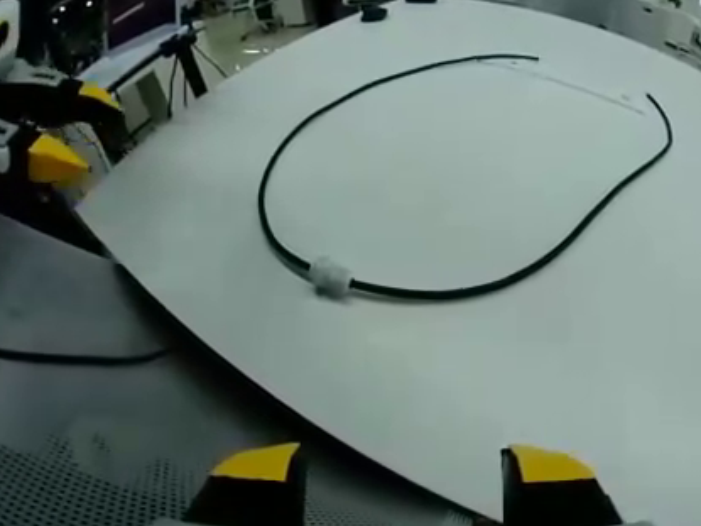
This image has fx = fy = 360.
### Pixel [255, 66] is how far from the camera? [mm]
645

### Does the camera see the gland at pixel [328, 274] at a greater distance than pixel [456, 88]? Answer yes or no.
No.

### Is pixel [642, 425] nearer the camera than pixel [152, 92] is? Answer yes or no.
Yes.

### Depth estimate for pixel [597, 87], please. [mm]
429

### depth check: pixel [644, 337] beyond pixel [668, 82]? Answer yes or no.
No.

